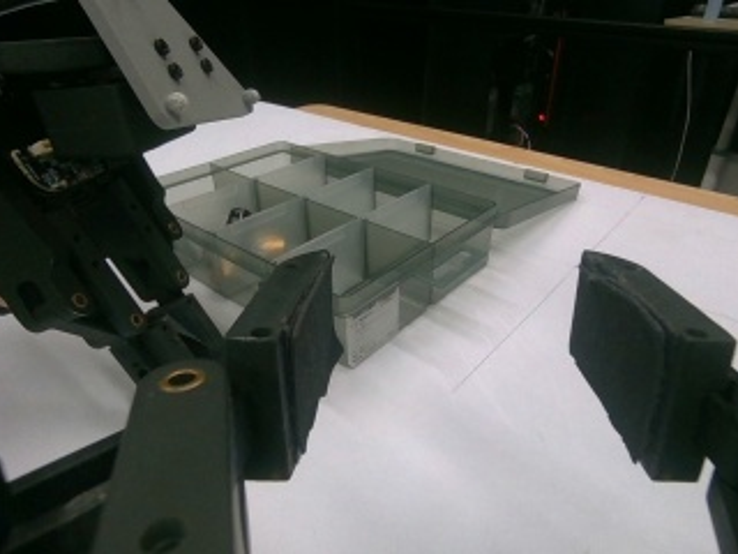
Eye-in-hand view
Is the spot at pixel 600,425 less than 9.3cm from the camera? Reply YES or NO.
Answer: NO
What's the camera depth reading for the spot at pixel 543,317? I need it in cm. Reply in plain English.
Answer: 26.3cm.
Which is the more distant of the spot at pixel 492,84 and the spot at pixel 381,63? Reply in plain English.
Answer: Probably the spot at pixel 492,84.
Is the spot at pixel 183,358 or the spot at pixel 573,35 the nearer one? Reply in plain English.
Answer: Going with the spot at pixel 183,358.
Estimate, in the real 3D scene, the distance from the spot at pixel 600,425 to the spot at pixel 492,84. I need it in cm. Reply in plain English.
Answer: Approximately 173.4cm.
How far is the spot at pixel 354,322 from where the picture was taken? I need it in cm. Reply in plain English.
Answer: Roughly 21.9cm from the viewpoint.
